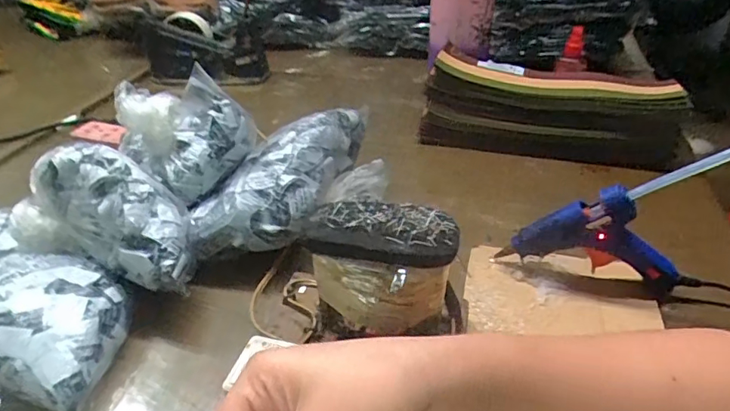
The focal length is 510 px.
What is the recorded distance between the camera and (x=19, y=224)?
1.437ft

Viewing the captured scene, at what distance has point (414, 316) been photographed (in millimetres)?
341

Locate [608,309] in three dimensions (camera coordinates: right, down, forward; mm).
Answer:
(206, 88, 432)

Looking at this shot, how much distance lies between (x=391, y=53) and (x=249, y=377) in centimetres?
86.1

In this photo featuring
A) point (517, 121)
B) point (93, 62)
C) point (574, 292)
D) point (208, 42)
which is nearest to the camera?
point (574, 292)

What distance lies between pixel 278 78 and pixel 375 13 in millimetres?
243

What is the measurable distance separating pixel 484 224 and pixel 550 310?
26.7 cm

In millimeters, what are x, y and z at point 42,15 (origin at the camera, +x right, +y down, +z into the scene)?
(-804, -474, 1274)

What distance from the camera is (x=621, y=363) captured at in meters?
0.268

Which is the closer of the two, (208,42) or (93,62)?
(208,42)

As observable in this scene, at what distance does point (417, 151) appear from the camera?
2.291 ft

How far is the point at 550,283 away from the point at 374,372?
0.282 metres

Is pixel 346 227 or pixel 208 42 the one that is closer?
pixel 346 227

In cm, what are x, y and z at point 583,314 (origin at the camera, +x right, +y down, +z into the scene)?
(18.3, 9.1, 42.7)

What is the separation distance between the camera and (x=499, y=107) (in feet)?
2.118

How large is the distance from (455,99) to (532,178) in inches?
5.57

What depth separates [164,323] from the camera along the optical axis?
17.42 inches

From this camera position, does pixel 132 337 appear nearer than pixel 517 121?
Yes

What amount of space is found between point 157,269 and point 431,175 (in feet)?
1.247

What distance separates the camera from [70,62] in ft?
4.025

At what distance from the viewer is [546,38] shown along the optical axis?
0.849 m

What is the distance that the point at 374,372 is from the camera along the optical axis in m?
0.224

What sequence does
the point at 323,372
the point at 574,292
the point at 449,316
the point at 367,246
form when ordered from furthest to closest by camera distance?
the point at 574,292, the point at 449,316, the point at 367,246, the point at 323,372
